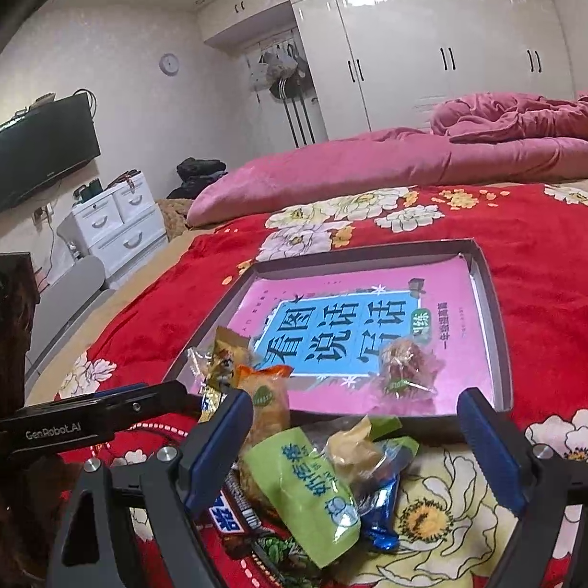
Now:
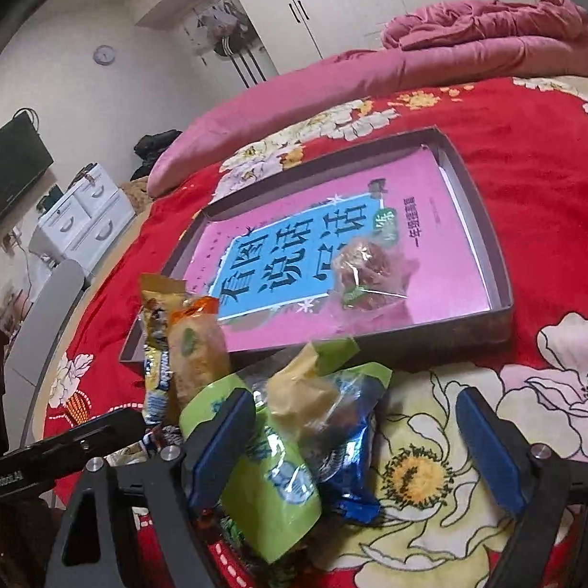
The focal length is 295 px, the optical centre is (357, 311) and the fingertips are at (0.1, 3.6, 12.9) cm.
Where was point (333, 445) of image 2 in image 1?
[370, 491]
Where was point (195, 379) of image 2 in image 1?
[266, 427]
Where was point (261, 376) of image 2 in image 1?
[320, 433]
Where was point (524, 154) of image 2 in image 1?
[543, 274]
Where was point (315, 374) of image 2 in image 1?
[369, 440]
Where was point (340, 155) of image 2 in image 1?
[387, 248]
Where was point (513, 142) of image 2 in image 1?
[535, 262]
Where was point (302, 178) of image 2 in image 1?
[350, 261]
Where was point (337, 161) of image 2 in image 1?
[383, 253]
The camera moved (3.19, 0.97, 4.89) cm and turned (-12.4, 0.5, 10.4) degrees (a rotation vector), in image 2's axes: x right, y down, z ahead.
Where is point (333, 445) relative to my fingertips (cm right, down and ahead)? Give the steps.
In image 1: (370, 491)
Lens distortion: too large to triangulate
Depth ≈ 11.6 cm
Right of the camera ≈ -1.0 cm
Down from the camera ≈ 5.7 cm
From the fingertips = (right, down, depth) - fingertips = (-1.0, 5.7, 11.6) - (0.1, 3.6, 12.9) = (-1.1, 2.1, -1.3) cm
Would closing now pinch that exact spot? maybe
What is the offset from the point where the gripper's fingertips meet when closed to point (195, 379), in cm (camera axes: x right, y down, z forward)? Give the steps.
In image 1: (266, 427)
Lens distortion: too large to triangulate
Depth ≈ 12.8 cm
Right of the camera ≈ -8.0 cm
Down from the camera ≈ 3.3 cm
From the fingertips = (right, down, depth) - fingertips = (-8.0, 3.3, 12.8) - (0.1, 3.6, 12.9) = (-8.1, -0.3, -0.1) cm
Would closing now pinch that exact spot? no
